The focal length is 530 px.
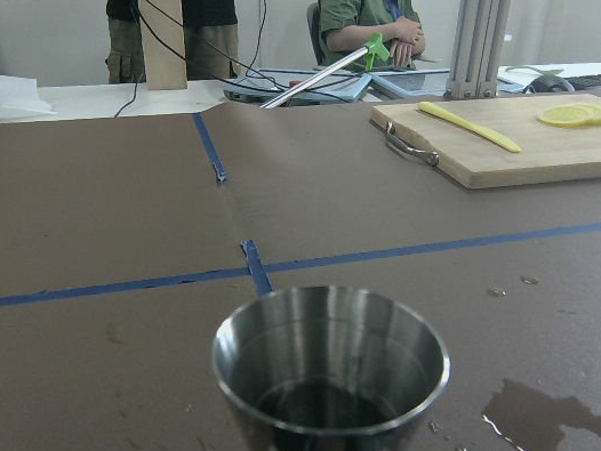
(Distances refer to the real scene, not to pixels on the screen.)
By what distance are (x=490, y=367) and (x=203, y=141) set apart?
41.1cm

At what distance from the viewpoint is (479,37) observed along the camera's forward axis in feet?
2.39

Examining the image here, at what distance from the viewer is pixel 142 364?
0.27 m

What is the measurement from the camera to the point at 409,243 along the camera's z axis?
39.4 centimetres

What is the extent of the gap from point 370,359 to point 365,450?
50 millimetres

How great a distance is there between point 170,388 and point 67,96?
110.7cm

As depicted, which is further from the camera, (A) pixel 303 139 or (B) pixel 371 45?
(B) pixel 371 45

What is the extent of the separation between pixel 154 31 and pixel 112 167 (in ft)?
2.57

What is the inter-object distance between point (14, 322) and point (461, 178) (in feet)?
1.24

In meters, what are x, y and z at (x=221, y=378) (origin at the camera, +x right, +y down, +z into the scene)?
(-0.026, 0.050, 0.173)

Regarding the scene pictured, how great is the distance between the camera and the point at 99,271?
35.1 centimetres

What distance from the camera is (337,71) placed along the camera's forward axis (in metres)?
1.25

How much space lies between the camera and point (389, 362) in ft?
0.65

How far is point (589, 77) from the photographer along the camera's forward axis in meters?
1.42

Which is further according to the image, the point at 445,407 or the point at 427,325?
the point at 445,407

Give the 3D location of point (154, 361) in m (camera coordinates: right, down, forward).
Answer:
(-0.076, 0.071, 0.275)

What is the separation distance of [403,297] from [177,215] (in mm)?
197

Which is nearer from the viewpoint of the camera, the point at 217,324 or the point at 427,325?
the point at 427,325

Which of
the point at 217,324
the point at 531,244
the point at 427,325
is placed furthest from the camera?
the point at 531,244

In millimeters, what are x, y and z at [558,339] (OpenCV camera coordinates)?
(143, 63, 301)

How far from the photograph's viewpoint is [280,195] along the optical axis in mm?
466

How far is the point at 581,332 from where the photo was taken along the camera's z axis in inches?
12.06

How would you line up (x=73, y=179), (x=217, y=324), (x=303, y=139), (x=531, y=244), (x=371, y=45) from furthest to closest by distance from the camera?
(x=371, y=45), (x=303, y=139), (x=73, y=179), (x=531, y=244), (x=217, y=324)
